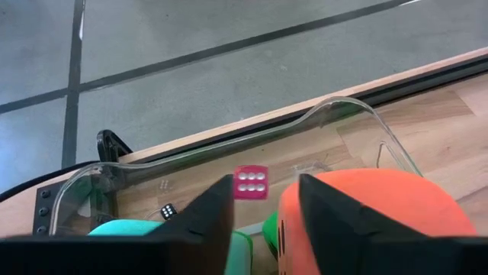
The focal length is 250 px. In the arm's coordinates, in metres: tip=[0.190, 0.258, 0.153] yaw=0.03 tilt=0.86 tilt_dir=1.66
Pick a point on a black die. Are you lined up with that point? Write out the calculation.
Black die: pixel (166, 208)
Going straight down, the gripper lands at: (268, 236)
Error right in the image ~ -0.110 m
Error up in the image ~ 0.029 m
Image right, in the arm's axes = (cos(yaw), sin(yaw)) = (cos(0.03), sin(0.03)) = (1.000, 0.030)
Image up, in the arm's axes = (-sin(yaw), cos(yaw)) = (-0.030, 1.000)
Move = error right * image right + error up * image up = -0.110 * (1.000, 0.030) + 0.029 * (-0.030, 1.000) = (-0.111, 0.026) m
Target = tip + move = (0.190, 0.258) + (-0.111, 0.026) = (0.079, 0.284) m
Distance to move = sqrt((-0.111)**2 + 0.026**2) = 0.114 m
Lined up (within 0.02 m)? 0.114 >= 0.02, so no
